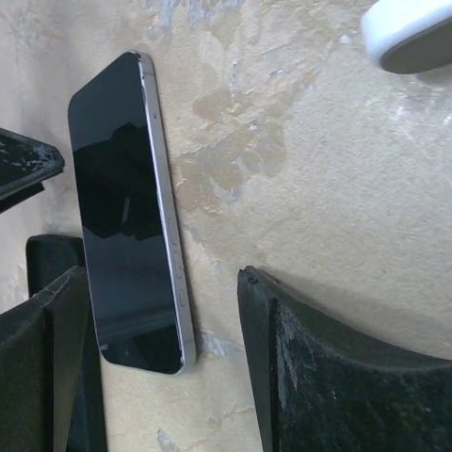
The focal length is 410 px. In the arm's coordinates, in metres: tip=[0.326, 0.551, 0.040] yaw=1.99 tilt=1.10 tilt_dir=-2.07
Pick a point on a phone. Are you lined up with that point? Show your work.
Phone: at (129, 218)
Spot straight below the gripper: (212, 266)
Gap right in the picture ≈ -0.043 m
Gap up in the picture ≈ 0.017 m
Picture right, in the arm's axes = (cos(yaw), sin(yaw)) = (cos(1.99), sin(1.99)) = (-0.407, 0.913)
Picture up, in the arm's axes = (-sin(yaw), cos(yaw)) = (-0.913, -0.407)
Move = gap right * picture right + gap up * picture up = -0.043 * (-0.407, 0.913) + 0.017 * (-0.913, -0.407) = (0.002, -0.046) m
Goal = tip + move = (0.326, 0.551) + (0.002, -0.046) = (0.328, 0.505) m
Length of the move = sqrt(0.002^2 + (-0.046)^2) = 0.046 m
Lined up (within 0.02 m)? 0.046 >= 0.02, so no
